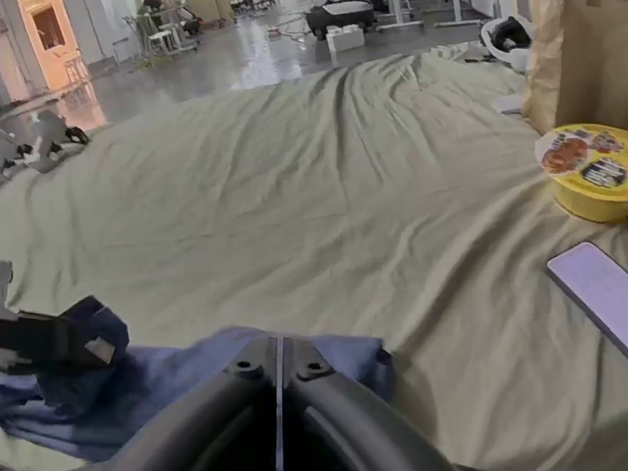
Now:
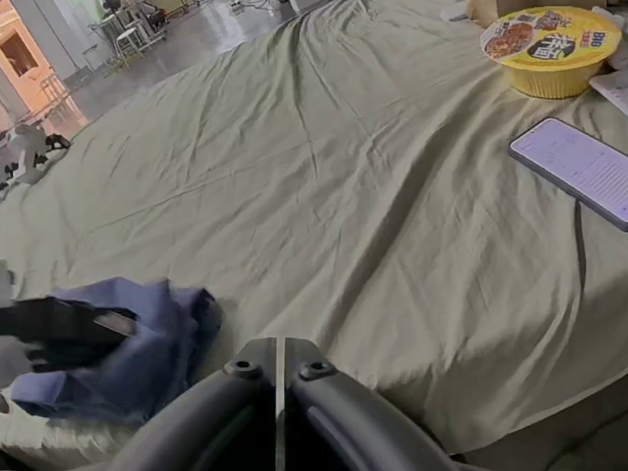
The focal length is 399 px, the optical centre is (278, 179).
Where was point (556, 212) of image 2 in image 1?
[582, 341]
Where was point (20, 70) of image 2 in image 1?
[47, 44]
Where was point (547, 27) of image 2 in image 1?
[601, 149]
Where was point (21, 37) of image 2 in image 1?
[56, 12]
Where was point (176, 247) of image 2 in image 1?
[195, 295]
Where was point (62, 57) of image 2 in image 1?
[91, 42]
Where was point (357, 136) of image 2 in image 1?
[399, 219]
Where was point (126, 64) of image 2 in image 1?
[153, 64]
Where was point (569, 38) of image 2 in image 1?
[621, 166]
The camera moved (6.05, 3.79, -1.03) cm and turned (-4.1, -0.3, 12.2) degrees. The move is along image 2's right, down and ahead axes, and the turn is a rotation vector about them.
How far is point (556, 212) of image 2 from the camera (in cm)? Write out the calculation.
In image 1: (582, 341)
Lens distortion: too large to triangulate
Depth by eye ~ 29.1 cm
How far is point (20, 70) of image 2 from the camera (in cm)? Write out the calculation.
In image 1: (47, 44)
Lens distortion: too large to triangulate
Depth by eye ~ 640.7 cm
